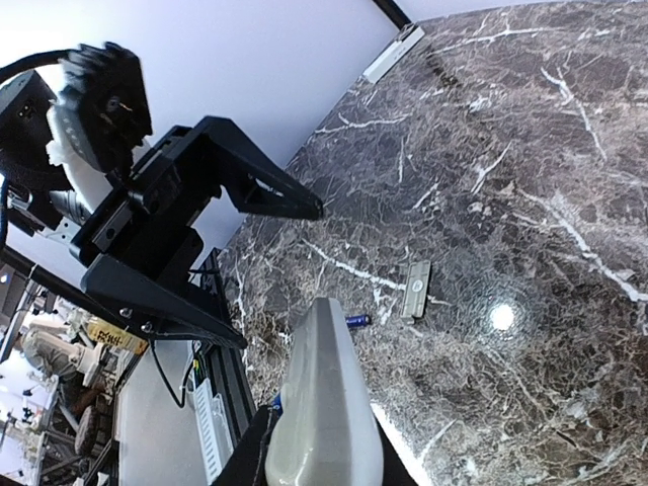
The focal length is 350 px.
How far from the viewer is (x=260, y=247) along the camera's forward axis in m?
0.61

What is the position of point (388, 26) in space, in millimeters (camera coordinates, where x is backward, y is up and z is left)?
(-730, 535, -182)

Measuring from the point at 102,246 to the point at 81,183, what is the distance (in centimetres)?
4.6

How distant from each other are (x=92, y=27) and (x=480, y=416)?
2.824 ft

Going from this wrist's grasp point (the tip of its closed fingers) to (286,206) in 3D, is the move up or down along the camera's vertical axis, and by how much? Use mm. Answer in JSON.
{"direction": "up", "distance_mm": 73}

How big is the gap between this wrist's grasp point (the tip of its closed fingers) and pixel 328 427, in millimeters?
42

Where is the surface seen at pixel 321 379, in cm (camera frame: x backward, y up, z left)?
(-7.4, -3.0, -0.2)

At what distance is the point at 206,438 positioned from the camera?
1.381ft

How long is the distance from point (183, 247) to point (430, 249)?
0.743 feet

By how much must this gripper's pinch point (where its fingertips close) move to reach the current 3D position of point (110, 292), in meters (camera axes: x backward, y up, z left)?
(-0.041, 0.031, 0.090)

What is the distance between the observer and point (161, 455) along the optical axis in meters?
0.49

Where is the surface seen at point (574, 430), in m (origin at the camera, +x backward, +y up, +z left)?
(-0.150, -0.115, -0.160)

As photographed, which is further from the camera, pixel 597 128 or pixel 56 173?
pixel 597 128

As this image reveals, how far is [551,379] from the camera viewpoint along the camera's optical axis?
18.0 cm

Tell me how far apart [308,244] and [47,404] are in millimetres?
3497

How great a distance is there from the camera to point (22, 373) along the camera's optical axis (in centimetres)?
226.1

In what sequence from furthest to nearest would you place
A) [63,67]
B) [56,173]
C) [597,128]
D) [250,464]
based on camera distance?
[597,128]
[56,173]
[63,67]
[250,464]

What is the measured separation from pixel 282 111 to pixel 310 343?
69.9 cm

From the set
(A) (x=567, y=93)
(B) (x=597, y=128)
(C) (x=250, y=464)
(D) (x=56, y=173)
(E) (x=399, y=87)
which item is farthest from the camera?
(E) (x=399, y=87)

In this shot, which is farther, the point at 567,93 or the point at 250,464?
the point at 567,93

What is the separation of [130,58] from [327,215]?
0.40 metres

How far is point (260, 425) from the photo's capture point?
79mm

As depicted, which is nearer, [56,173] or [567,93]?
[56,173]

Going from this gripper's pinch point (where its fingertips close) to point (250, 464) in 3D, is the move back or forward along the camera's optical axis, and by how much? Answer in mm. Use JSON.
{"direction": "back", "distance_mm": 31}

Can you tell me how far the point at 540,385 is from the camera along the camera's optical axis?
18.4 cm

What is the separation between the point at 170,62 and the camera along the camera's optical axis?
0.61 meters

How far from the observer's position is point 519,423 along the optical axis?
0.590ft
